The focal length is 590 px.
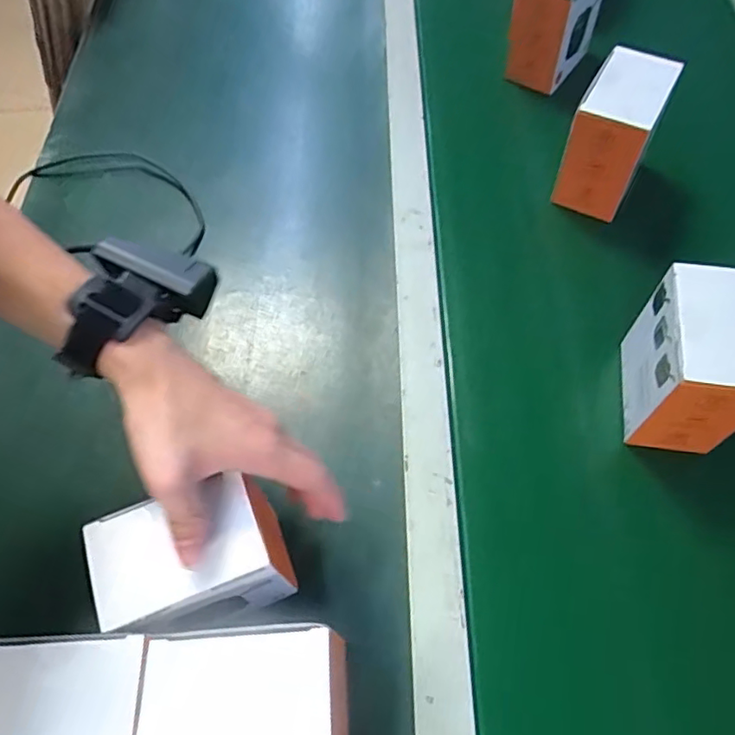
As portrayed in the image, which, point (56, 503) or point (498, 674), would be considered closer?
point (56, 503)

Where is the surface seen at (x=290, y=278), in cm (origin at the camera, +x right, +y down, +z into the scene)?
(-7.4, -8.6, 56.7)

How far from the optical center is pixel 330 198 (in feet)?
2.086

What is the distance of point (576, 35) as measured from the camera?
65.0 cm

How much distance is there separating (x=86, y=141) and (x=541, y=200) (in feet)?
1.725

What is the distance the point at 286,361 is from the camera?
52.6 cm

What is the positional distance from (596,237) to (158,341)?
51.9cm

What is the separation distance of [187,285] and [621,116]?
38.8 cm

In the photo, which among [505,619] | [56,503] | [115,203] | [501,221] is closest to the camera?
[56,503]

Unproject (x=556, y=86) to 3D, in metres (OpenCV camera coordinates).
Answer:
(0.215, -0.319, 0.670)

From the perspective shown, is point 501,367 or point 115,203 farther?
point 115,203

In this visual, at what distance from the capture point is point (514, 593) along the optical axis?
55.4cm

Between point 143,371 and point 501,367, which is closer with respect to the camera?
point 143,371

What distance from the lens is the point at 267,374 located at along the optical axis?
0.520 m

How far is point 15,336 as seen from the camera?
0.498 m

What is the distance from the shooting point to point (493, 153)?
0.758 meters

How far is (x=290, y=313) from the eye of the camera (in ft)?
1.800

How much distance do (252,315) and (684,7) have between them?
602 millimetres

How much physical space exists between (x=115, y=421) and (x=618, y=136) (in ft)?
1.610

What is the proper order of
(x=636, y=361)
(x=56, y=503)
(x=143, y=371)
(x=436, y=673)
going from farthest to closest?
(x=56, y=503) → (x=636, y=361) → (x=436, y=673) → (x=143, y=371)

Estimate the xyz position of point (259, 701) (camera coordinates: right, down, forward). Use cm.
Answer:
(-5.6, 17.3, 30.5)

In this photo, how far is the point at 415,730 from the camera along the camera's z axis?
386 mm

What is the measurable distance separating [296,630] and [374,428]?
196 millimetres
